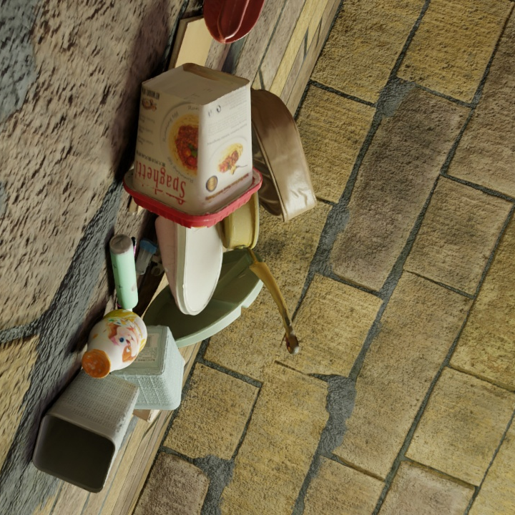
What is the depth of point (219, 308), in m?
1.05
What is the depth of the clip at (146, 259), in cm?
87.3
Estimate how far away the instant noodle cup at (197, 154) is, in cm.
63.2
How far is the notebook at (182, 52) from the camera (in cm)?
74.0
